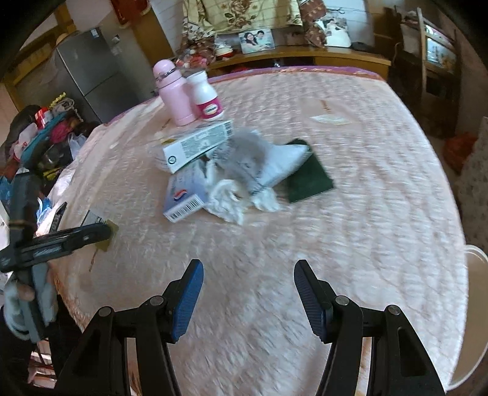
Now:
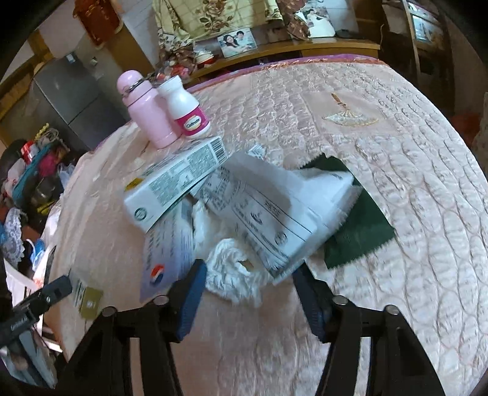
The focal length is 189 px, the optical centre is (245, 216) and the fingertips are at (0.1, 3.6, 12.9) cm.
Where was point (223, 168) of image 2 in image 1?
[231, 140]
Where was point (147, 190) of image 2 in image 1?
[178, 146]
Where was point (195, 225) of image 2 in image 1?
[206, 174]
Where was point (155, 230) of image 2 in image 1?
[178, 174]
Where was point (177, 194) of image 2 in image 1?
[198, 152]
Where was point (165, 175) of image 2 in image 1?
[192, 138]
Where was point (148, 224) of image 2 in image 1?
[175, 168]
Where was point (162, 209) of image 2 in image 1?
[186, 160]
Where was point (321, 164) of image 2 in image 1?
[295, 144]
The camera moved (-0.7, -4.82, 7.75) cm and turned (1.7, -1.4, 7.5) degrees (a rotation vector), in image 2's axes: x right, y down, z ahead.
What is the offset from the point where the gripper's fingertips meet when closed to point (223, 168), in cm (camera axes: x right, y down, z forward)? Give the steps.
In image 1: (231, 140)
Lens distortion: too large to triangulate
Estimated depth ~ 15.3 cm
Right of the camera ~ -1.9 cm
Down from the camera ~ -4.0 cm
Offset = (right, down, depth) - fingertips = (-1.9, -4.0, 15.3) - (0.1, 3.6, 12.9) = (-2.0, -7.6, 2.4) cm
Is that point where the fingertips would close? no
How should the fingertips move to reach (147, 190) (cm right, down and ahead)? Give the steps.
In image 1: (178, 146)
Lens distortion: significant, but it mostly cancels in the depth
Without the rotation = (178, 146) rotated by (-1.7, 1.4, -7.5) degrees = (176, 162)
Shift in x = 176 - 147 = 29 px
Pixels from centre = 176 - 245 = -69 px
Depth = (focal length * move right - pixels from centre * move ahead) / shift = (189 * (-0.7) - (-69) * 7.75) / 29 = (-132.3 - (-534.75)) / 29 = 402.45 / 29 = 13.9 cm
Right of the camera ~ -8.1 cm
Down from the camera ~ -2.1 cm
Offset = (right, down, depth) - fingertips = (-8.1, -2.1, 13.9) - (0.1, 3.6, 12.9) = (-8.2, -5.7, 1.0) cm
Is that point where the fingertips would close? no
